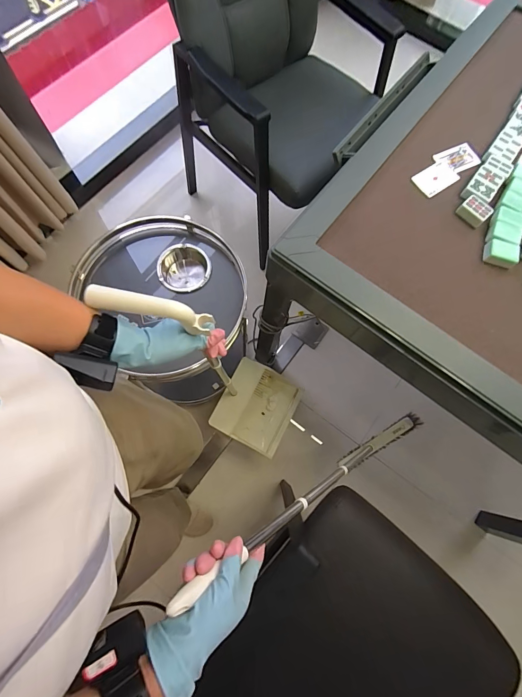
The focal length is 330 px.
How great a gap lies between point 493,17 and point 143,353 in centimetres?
125.7

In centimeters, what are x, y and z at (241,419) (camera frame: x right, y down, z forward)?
(-6.5, 24.1, 113.2)

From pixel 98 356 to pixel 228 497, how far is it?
0.982m

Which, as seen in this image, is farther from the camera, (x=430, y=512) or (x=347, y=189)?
(x=430, y=512)

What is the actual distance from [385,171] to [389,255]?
0.202 meters

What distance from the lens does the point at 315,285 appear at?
63.5cm

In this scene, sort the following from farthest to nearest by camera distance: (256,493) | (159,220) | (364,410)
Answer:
(364,410), (256,493), (159,220)

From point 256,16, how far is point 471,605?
68.93 inches

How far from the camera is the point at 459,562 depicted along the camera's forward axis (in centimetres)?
118.6

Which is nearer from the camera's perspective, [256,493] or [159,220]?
[159,220]

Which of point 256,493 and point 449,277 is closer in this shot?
point 449,277

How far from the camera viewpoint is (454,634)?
0.757 m

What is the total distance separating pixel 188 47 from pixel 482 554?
1.883 meters

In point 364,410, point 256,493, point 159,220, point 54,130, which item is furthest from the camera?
point 54,130

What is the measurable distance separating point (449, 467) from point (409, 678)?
74.7cm

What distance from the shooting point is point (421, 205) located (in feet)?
2.278

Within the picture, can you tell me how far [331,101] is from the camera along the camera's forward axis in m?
1.244

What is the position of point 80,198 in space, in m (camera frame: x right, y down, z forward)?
(-0.820, -0.680, 1.510)

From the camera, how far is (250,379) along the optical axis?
109.2 cm

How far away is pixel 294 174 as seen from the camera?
1.407m

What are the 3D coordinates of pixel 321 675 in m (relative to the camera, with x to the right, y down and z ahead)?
(0.136, 0.731, 0.743)

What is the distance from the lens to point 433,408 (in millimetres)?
1337

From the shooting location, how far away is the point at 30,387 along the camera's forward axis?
0.231 m
